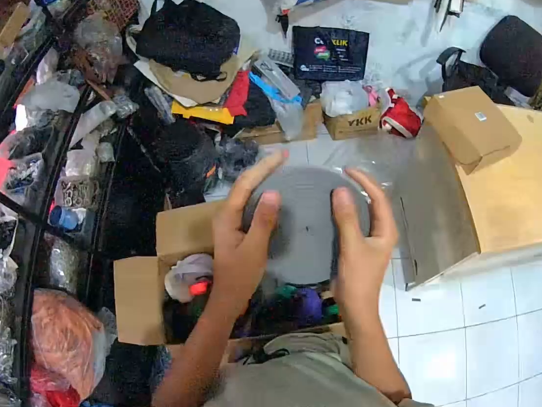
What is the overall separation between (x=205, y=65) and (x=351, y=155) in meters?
0.981

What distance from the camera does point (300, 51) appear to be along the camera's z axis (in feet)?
5.086

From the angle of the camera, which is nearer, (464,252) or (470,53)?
(464,252)

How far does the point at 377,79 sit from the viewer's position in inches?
71.07

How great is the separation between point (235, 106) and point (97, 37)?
778mm

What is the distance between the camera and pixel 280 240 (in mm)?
311

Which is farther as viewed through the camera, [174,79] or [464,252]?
[174,79]

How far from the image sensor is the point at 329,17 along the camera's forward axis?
4.682ft

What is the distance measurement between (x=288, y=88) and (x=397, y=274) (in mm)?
1177

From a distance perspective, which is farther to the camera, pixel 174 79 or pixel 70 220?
pixel 174 79

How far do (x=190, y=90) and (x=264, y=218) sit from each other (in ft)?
4.327

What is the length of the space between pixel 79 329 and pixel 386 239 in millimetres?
851

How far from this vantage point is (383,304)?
4.780 ft

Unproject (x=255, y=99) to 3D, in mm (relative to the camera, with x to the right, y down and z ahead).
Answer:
(-80, -564, 1576)

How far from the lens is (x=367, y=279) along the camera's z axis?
28.3 cm

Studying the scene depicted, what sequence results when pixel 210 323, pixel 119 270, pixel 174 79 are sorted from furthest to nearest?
1. pixel 174 79
2. pixel 119 270
3. pixel 210 323

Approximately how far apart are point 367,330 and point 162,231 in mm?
736

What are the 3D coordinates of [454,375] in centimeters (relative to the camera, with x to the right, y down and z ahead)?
(102.1, 90.9, 122.9)

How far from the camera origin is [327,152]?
1.825m

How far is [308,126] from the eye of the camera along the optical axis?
5.982ft

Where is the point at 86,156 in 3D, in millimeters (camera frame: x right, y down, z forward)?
(-730, -202, 1037)

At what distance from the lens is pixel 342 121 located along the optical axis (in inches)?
67.72

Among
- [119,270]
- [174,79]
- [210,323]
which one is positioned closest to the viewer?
[210,323]
